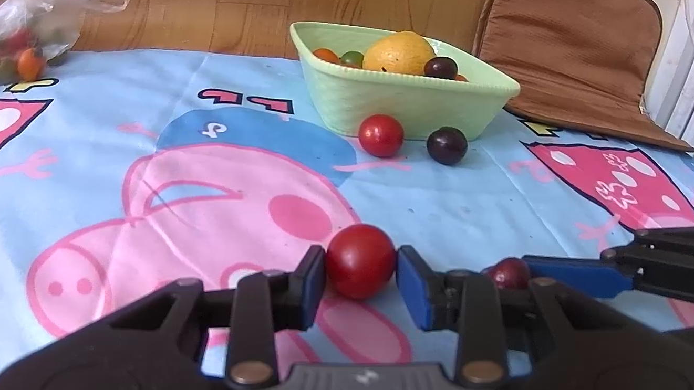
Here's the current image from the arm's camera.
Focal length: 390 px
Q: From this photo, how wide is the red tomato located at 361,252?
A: Roughly 2.9cm
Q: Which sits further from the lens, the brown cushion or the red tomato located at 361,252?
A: The brown cushion
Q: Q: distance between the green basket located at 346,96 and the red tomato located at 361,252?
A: Roughly 13.0cm
